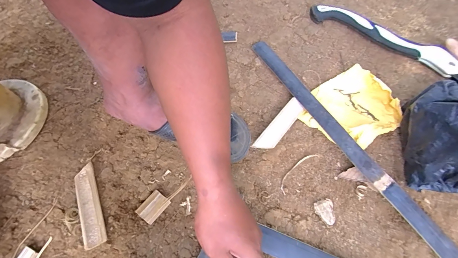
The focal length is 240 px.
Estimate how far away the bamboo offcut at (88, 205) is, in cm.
42.4
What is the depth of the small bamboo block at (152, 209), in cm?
41.7
